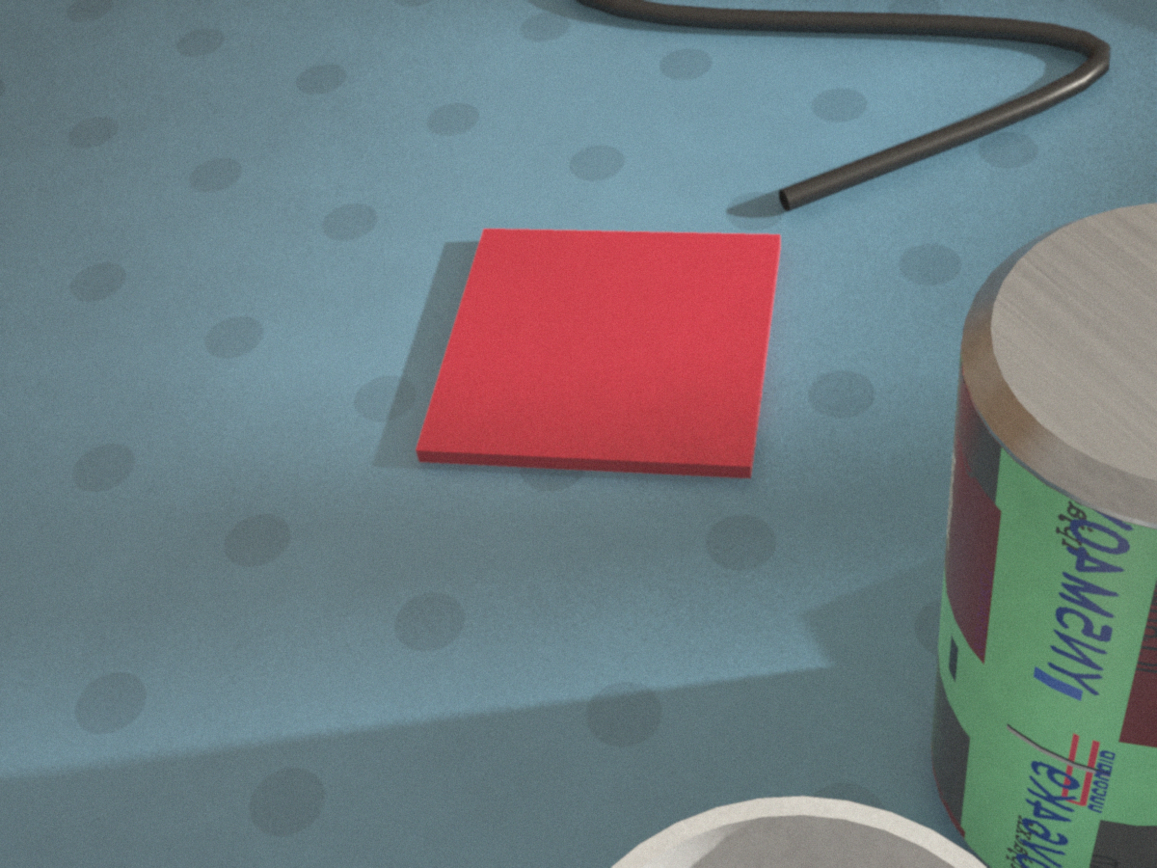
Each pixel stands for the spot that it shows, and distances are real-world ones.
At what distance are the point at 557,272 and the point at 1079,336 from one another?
21.5cm

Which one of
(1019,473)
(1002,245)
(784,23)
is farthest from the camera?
(784,23)

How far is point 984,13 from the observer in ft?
1.629

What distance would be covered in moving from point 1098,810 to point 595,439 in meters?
0.159

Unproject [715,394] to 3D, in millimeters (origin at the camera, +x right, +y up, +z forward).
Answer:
(33, 10, 398)

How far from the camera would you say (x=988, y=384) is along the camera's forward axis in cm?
23.5

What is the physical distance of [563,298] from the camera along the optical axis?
42.8 centimetres

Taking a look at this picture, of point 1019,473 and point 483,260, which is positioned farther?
point 483,260

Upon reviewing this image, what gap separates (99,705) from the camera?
0.364 m

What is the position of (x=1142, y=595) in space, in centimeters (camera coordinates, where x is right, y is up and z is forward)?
(7.9, -2.3, 22.9)

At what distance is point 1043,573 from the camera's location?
0.238 m

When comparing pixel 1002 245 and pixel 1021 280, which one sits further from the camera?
pixel 1002 245

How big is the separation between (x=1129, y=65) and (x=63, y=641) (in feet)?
1.088

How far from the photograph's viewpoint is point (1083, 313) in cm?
23.9

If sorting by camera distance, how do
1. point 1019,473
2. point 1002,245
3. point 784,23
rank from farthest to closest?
point 784,23 > point 1002,245 > point 1019,473

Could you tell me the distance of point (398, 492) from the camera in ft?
1.297

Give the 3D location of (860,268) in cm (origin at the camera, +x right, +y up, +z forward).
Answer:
(7.4, 4.3, 42.8)

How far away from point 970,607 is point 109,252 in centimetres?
29.7

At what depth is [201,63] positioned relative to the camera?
1.738ft

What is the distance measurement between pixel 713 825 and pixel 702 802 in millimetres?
96

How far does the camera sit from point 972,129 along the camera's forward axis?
17.81 inches

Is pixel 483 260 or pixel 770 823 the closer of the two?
pixel 770 823

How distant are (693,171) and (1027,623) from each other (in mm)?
240
